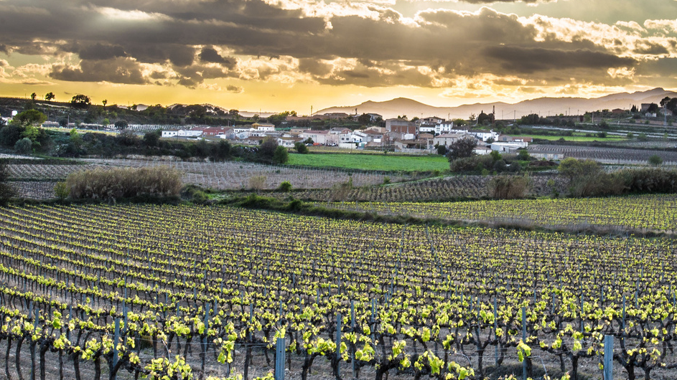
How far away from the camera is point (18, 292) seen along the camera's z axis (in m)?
27.8

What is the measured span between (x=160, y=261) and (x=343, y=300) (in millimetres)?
15881

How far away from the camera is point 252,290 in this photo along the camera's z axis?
27647 millimetres

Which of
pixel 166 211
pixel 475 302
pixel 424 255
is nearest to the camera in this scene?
pixel 475 302

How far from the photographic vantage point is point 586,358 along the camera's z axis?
16.3 m

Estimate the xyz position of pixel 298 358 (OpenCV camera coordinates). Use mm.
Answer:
(-843, 3939, 18206)

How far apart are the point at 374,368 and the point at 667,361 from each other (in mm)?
6579

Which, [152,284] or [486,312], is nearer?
[486,312]

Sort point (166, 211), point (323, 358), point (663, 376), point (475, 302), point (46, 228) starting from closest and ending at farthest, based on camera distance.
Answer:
1. point (663, 376)
2. point (323, 358)
3. point (475, 302)
4. point (46, 228)
5. point (166, 211)

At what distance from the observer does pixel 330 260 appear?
36.0m

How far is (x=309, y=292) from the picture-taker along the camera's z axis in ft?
88.3

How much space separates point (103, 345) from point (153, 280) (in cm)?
1580

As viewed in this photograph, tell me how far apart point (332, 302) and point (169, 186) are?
55.3m

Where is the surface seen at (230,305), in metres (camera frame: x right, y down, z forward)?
(-3.25, 3.60, 24.57)

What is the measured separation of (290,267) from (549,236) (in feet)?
60.6

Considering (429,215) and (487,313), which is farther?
(429,215)

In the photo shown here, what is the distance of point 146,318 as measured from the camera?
2180 cm

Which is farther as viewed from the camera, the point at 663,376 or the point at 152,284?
the point at 152,284

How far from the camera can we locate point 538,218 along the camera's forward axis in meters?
52.6

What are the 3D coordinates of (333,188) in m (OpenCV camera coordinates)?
(-0.25, -0.16, 75.64)

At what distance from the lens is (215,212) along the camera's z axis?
214ft

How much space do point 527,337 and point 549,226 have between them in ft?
111

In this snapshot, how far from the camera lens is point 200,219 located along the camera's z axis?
5884 cm
